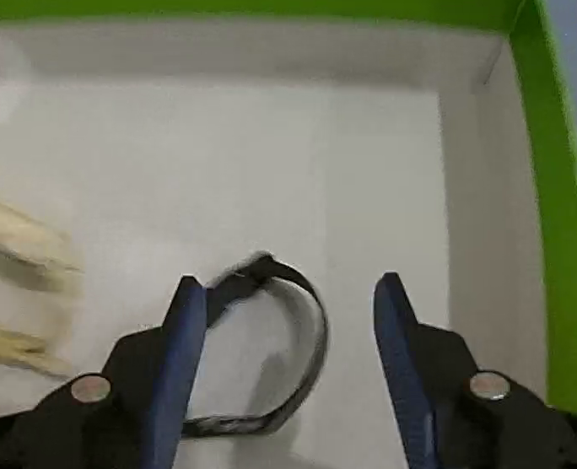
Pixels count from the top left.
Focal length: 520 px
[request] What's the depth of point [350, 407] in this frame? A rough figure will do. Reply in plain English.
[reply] From the lens, point [350, 407] is about 192 mm away.
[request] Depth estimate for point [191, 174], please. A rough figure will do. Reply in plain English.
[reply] The camera's distance to point [191, 174] comes out to 223 mm.
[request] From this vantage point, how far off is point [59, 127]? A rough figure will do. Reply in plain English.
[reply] Point [59, 127] sits 233 mm from the camera.
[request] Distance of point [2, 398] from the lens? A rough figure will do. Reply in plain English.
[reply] The range from the camera to point [2, 398] is 195 mm.
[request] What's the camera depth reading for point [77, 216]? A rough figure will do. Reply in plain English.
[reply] From where the picture was taken, point [77, 216] is about 219 mm away.
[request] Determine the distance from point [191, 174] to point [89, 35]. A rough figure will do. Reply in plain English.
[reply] The estimated distance from point [89, 35] to point [191, 174] is 80 mm.
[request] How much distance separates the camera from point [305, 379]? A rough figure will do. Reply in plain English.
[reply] The estimated depth of point [305, 379] from the camera is 178 mm.
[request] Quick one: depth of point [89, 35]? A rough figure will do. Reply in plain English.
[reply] Measured from the camera, point [89, 35] is 212 mm away.
